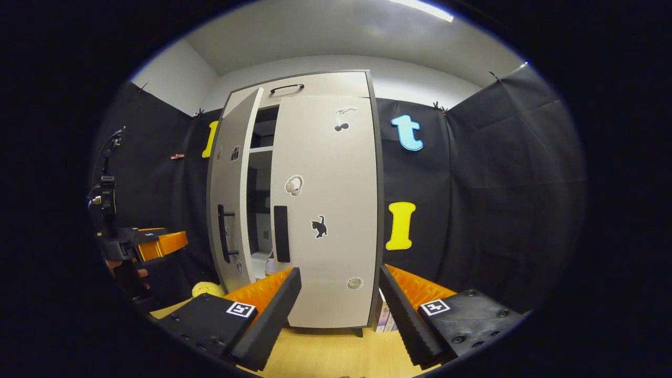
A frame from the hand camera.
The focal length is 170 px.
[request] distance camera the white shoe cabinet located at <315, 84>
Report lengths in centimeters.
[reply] 43.0 centimeters
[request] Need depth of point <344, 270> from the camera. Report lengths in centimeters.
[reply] 38.1 centimeters
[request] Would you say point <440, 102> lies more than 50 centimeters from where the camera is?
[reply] Yes
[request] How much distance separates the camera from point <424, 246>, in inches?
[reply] 36.0 inches
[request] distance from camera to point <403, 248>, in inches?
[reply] 36.0 inches
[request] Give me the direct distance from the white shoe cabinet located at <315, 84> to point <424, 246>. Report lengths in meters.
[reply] 1.110 meters
